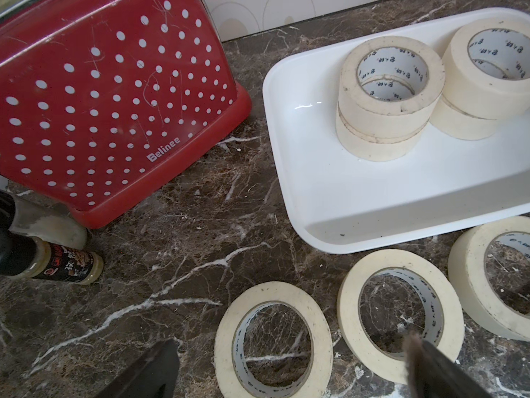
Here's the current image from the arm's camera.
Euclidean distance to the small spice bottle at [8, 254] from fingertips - 283 mm
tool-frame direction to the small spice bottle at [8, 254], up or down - down
